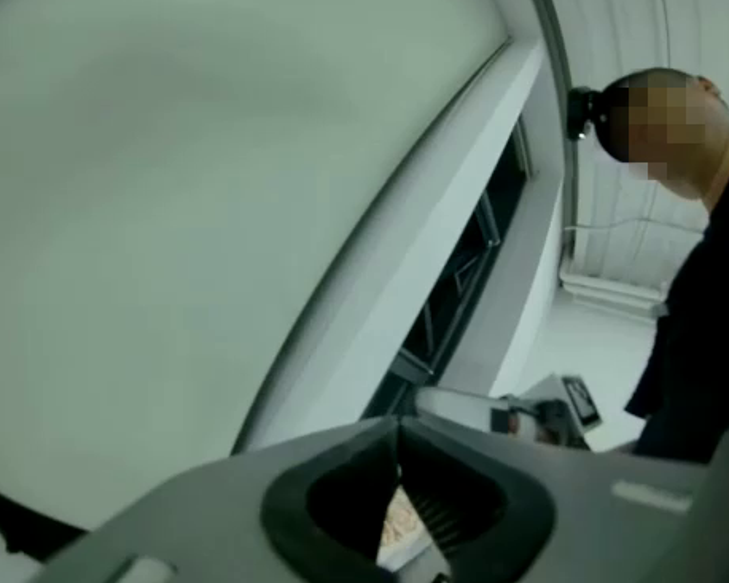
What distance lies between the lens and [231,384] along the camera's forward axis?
26.8cm

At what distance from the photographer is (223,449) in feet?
0.874

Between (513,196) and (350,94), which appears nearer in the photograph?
(350,94)

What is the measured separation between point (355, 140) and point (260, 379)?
362mm

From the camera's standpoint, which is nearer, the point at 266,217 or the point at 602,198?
the point at 266,217

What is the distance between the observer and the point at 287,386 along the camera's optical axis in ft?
0.997

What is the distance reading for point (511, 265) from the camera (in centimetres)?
101.0

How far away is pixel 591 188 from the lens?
1095 millimetres

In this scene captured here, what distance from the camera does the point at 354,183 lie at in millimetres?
344

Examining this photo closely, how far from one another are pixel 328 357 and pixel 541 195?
4.783 feet

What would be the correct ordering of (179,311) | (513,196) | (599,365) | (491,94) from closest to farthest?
(179,311) < (491,94) < (513,196) < (599,365)

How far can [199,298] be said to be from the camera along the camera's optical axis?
23.7 cm

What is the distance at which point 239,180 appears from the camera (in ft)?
0.807

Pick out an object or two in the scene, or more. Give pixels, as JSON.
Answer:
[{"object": "blind", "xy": [159, 217]}]

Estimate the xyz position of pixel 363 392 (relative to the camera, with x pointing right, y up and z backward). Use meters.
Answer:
(-0.002, -0.138, -0.312)

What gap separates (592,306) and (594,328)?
23.6 centimetres

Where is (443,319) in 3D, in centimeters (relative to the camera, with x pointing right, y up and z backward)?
(35.1, -12.4, -102.7)

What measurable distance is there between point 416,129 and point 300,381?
0.473 meters
